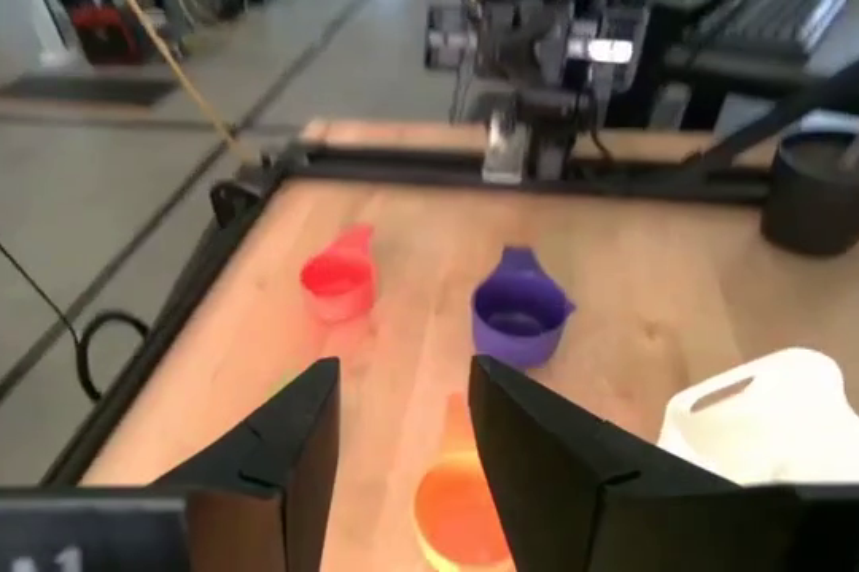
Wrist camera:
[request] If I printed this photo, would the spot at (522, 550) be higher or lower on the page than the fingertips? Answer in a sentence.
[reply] In the photo, the spot at (522, 550) appears lower than the fingertips.
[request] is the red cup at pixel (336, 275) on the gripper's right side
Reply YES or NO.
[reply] NO
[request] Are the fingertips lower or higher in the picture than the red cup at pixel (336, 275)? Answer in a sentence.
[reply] In the picture, the fingertips appear lower than the red cup at pixel (336, 275).
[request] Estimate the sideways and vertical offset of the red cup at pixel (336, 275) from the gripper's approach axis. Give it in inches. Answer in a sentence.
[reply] To line the gripper up with the red cup at pixel (336, 275) in its own frame, it should move 1.7 inches left and 4.5 inches down.
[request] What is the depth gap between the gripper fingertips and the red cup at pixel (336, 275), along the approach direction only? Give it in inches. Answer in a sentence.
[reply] Along the tool axis, the red cup at pixel (336, 275) sits beyond the tool tip by 16.6 inches.
